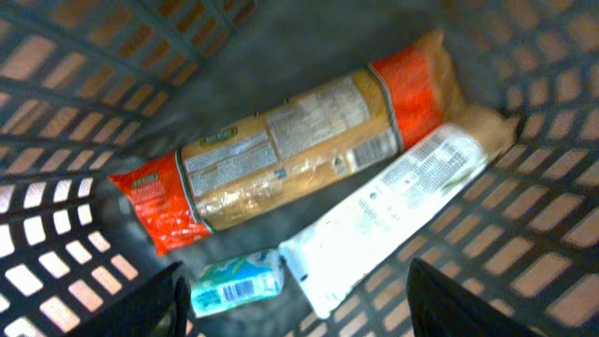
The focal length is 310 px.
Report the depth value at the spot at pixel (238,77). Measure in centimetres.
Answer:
29.2 centimetres.
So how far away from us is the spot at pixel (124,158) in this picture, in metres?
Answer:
0.291 metres.
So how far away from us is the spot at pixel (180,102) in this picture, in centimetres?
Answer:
29.1 centimetres.
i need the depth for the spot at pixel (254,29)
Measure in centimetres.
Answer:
28.6 centimetres.
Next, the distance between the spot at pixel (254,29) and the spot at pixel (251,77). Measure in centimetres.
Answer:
4.4 centimetres.
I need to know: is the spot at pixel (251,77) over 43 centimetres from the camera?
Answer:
No.
